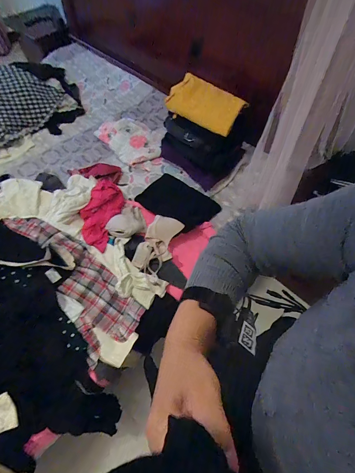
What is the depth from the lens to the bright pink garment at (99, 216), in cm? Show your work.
Edges: (113, 182), (86, 243)
True span across the view ≈ 26.5 cm
Span in the image = √((113 - 86)² + (243 - 182)²) = 67 px
Focal length ≈ 270 px
Depth = focal length · true span / span in the image = 270 · 26.5 / 67 = 106.8 cm
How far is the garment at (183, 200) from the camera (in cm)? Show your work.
Edges: (150, 184), (208, 221)
True span across the view ≈ 28.4 cm
Span in the image = √((208 - 150)² + (221 - 184)²) = 69 px
Depth = focal length · true span / span in the image = 270 · 28.4 / 69 = 111.1 cm
